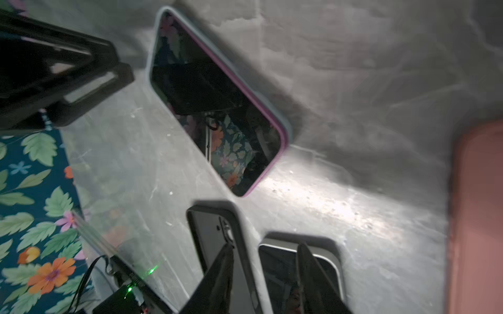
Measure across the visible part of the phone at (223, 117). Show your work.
Physical size ≈ 15.0 cm
Edge pixels: (154, 45), (270, 167)
Apparent size = √((270 − 154)² + (167 − 45)²) = 168 px
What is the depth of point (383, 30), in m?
0.093
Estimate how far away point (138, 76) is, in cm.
20.2
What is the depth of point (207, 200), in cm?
19.7
